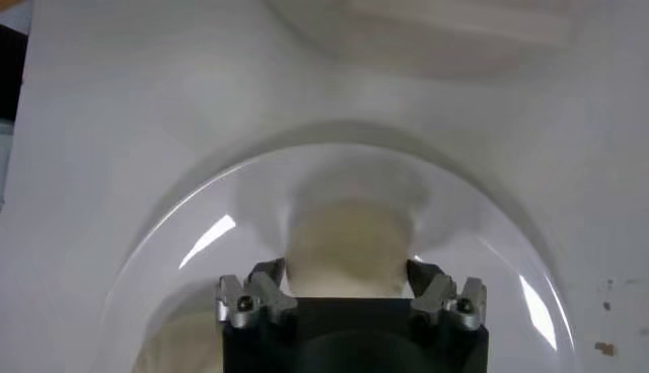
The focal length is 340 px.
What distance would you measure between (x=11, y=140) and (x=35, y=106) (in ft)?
0.105

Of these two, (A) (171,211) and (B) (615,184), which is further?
(B) (615,184)

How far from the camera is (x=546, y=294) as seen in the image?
0.760 ft

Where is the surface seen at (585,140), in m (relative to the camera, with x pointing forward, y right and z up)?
(0.259, 0.200, 0.039)

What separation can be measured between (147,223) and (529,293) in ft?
0.911

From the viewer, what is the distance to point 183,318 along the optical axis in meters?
0.223

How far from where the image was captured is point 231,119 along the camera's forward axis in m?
0.252

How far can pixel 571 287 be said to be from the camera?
24.7 cm

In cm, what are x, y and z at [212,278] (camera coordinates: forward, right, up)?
(23.4, -8.1, -6.1)

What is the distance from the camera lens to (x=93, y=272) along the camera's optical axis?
242 millimetres

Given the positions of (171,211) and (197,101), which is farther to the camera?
(197,101)

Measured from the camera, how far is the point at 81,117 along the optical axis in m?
0.251

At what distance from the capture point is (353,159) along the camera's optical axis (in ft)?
0.748

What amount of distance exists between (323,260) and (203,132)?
0.131 m

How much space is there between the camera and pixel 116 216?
0.804ft

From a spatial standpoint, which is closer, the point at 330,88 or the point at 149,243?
the point at 149,243

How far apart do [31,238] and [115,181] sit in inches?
2.80

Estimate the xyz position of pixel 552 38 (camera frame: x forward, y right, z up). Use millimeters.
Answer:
(266, 179, 122)

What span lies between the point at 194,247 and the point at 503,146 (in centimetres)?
23.8

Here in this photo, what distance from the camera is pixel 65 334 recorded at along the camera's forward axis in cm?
23.8

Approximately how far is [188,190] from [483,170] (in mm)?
221
